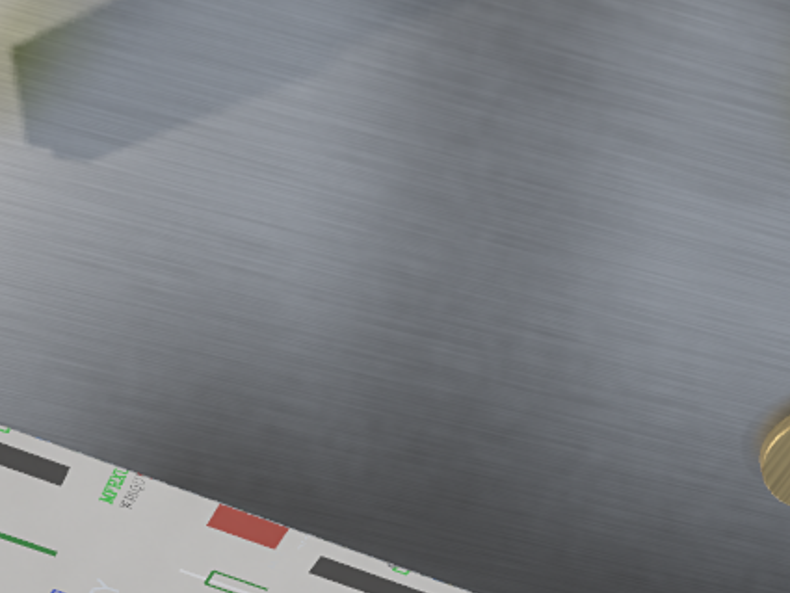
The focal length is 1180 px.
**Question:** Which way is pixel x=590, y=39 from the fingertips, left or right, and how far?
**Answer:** right: 2.1 cm

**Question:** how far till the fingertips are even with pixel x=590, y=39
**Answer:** roughly 1.7 cm

